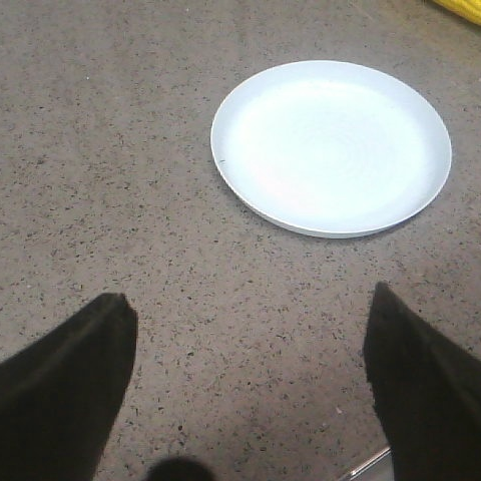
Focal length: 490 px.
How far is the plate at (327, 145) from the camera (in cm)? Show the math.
Real span ~ 18.1 cm
Edge pixels: (211, 148), (450, 148)
Span in the image = 450 - 211 = 239 px
Distance from the camera = focal length * real span / span in the image = 490 * 18.1 / 239 = 37.1 cm
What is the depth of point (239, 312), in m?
0.313
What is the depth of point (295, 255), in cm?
33.8
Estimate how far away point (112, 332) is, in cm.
10.4
